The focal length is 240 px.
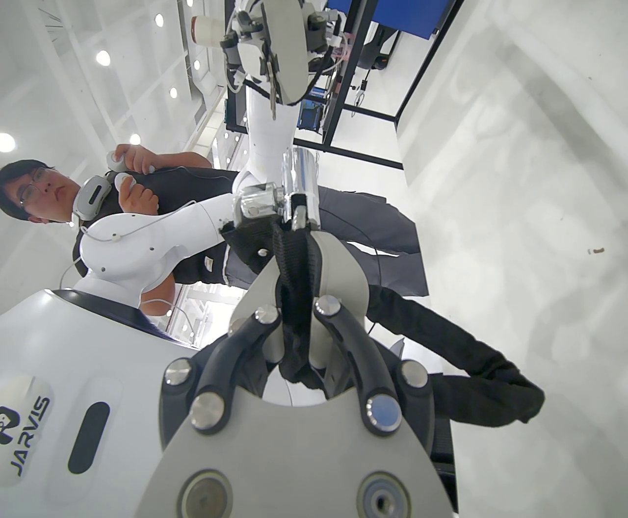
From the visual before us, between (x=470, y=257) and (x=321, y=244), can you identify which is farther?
(x=470, y=257)

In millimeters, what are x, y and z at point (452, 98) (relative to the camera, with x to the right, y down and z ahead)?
(245, -255, 383)

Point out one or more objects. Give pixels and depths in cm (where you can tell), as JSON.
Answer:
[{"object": "lock", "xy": [299, 183], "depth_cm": 12.1}, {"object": "key", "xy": [272, 100]}]

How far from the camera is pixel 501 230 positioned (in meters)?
0.264

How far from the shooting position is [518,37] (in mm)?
226

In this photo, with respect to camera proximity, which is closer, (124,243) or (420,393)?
(420,393)

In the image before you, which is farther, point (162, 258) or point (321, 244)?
point (162, 258)

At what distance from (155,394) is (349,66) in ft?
2.691

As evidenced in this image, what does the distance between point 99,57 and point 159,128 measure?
1.300 m

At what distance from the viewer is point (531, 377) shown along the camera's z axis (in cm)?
20.3

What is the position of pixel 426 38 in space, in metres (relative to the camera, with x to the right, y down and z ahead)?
(0.742, -1.325, 1.385)

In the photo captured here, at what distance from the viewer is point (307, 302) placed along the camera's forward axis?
110 millimetres

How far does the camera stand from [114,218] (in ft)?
1.205

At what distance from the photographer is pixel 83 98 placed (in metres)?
3.010

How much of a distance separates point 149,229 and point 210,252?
0.336 m

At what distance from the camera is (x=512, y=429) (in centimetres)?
20.7

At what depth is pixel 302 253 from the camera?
0.108 metres

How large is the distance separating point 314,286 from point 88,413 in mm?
303
